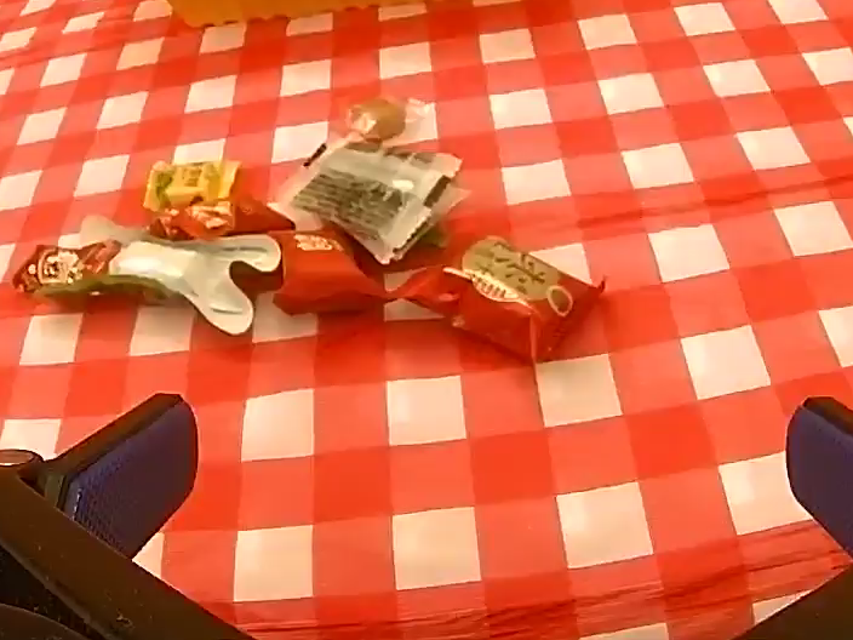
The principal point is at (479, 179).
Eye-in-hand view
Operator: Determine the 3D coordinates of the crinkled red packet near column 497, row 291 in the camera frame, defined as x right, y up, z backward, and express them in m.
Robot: (0.002, -0.037, -0.321)
